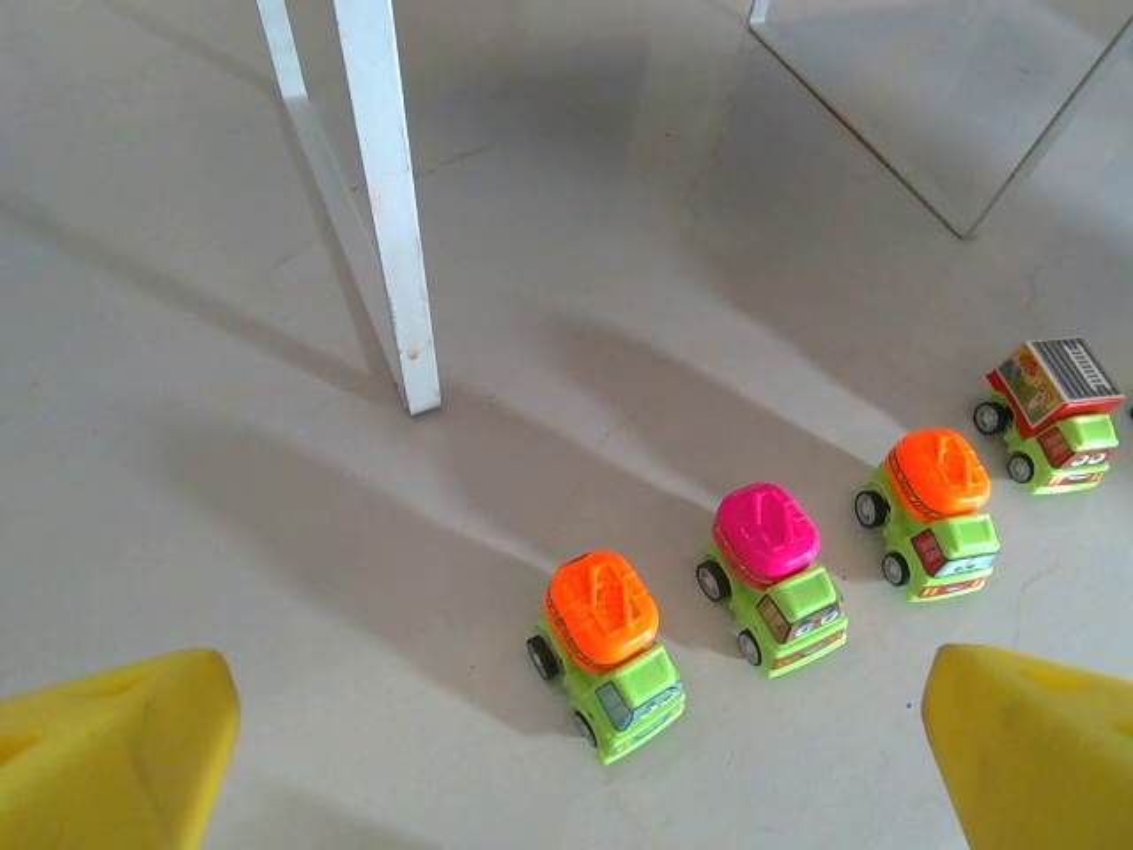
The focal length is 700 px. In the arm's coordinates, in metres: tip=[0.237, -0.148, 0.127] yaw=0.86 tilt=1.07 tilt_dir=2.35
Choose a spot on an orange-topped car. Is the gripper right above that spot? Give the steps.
Orange-topped car: pixel (926, 496)
Where the gripper would land: (523, 800)
Gap right in the image ≈ 0.122 m
Gap up in the image ≈ 0.081 m
Image right, in the arm's axes = (cos(yaw), sin(yaw)) = (cos(0.86), sin(0.86)) = (0.652, 0.758)
Image up, in the arm's axes = (-sin(yaw), cos(yaw)) = (-0.758, 0.652)
Move = gap right × image right + gap up × image up = 0.122 × (0.652, 0.758) + 0.081 × (-0.758, 0.652) = (0.018, 0.145) m
Target = tip + move = (0.237, -0.148) + (0.018, 0.145) = (0.255, -0.003) m
Length of the move = √(0.018² + 0.145²) = 0.146 m
Lined up (within 0.02 m)? 0.146 ≥ 0.02, so no
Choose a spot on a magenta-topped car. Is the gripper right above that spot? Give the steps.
Magenta-topped car: pixel (785, 601)
Where the gripper would land: (523, 800)
Gap right in the image ≈ 0.070 m
Gap up in the image ≈ 0.047 m
Image right, in the arm's axes = (cos(yaw), sin(yaw)) = (cos(0.86), sin(0.86)) = (0.652, 0.758)
Image up, in the arm's axes = (-sin(yaw), cos(yaw)) = (-0.758, 0.652)
Move = gap right × image right + gap up × image up = 0.070 × (0.652, 0.758) + 0.047 × (-0.758, 0.652) = (0.010, 0.084) m
Target = tip + move = (0.237, -0.148) + (0.010, 0.084) = (0.247, -0.064) m
Length of the move = √(0.010² + 0.084²) = 0.085 m
Lined up (within 0.02 m)? 0.085 ≥ 0.02, so no
